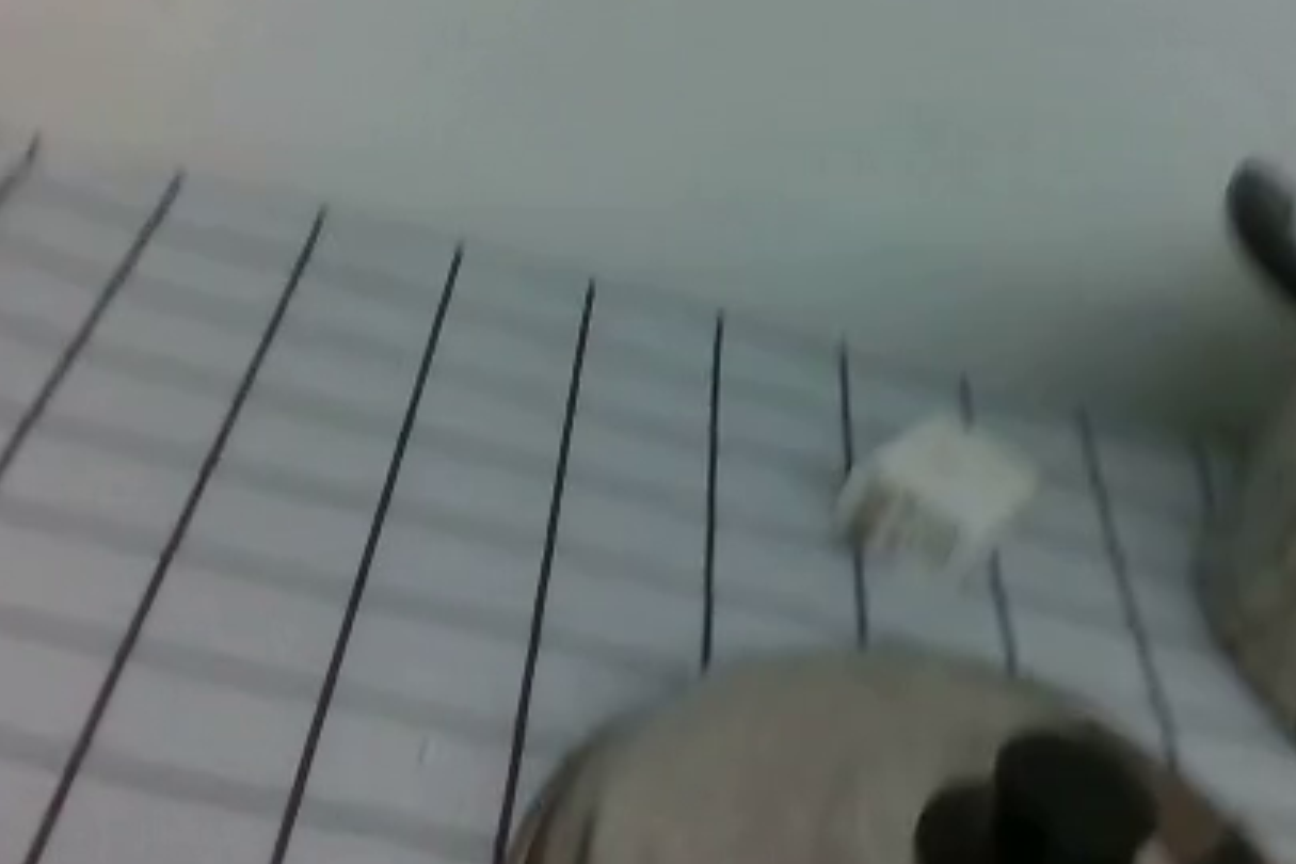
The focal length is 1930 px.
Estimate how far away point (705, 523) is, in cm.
60.3
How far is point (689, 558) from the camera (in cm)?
58.3
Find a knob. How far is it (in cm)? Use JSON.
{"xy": [1025, 856], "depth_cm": 41.8}
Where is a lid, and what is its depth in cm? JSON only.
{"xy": [852, 811], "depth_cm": 45.8}
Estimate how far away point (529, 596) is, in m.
0.540
